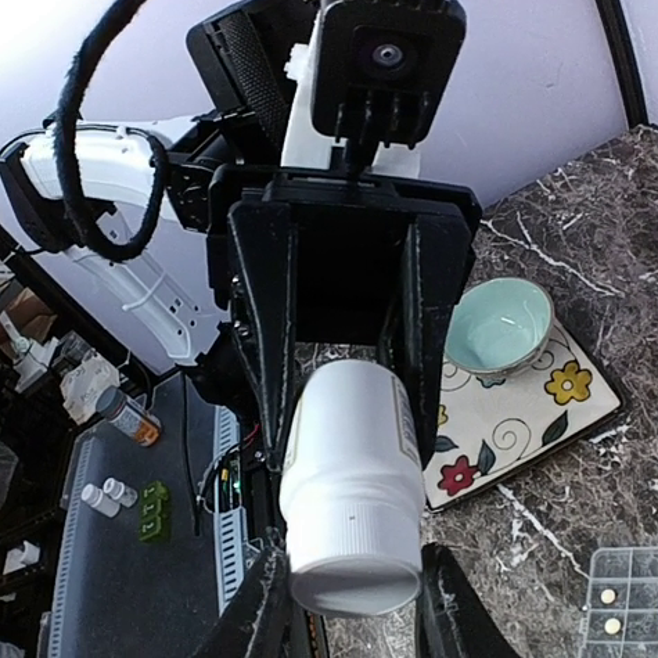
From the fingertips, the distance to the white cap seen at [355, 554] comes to 17 millimeters.
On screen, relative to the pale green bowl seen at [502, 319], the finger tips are lower.
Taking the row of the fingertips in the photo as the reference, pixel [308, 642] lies below it.
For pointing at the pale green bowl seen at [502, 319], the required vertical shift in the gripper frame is down.
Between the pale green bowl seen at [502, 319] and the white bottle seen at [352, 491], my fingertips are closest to the white bottle.
